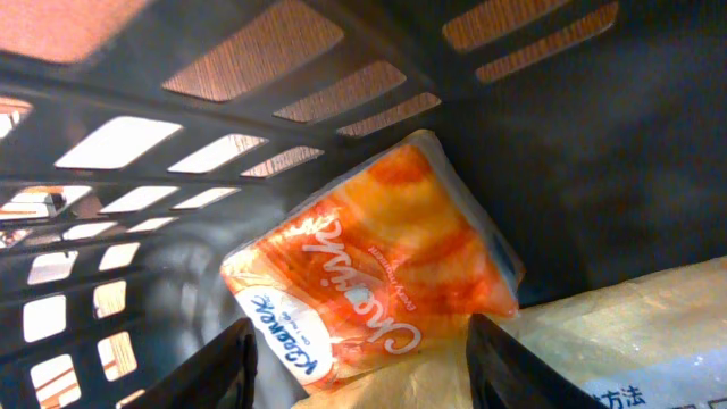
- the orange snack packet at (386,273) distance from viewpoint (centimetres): 9.3
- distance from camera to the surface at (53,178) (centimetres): 7.8
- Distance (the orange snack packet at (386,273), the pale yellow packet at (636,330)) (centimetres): 5.3
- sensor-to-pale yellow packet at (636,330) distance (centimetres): 7.3
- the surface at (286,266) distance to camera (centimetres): 9.8
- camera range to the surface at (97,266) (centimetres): 15.1
